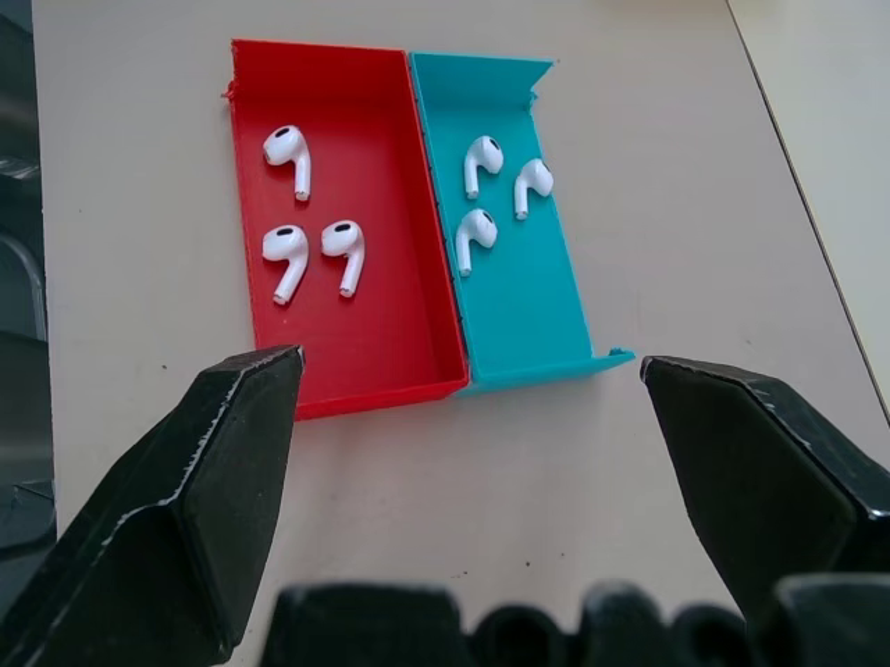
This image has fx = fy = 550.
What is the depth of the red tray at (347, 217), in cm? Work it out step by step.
Actual span ~ 7.7 cm
Edge pixels: (243, 234), (434, 203)
Span in pixels = sqrt((434 - 243)**2 + (234 - 203)**2) = 193 px
Distance from the camera = focal length * actual span / span in pixels = 550 * 7.7 / 193 = 21.9 cm
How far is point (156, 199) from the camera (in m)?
0.214
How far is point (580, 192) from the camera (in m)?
0.270
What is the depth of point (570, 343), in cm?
24.1
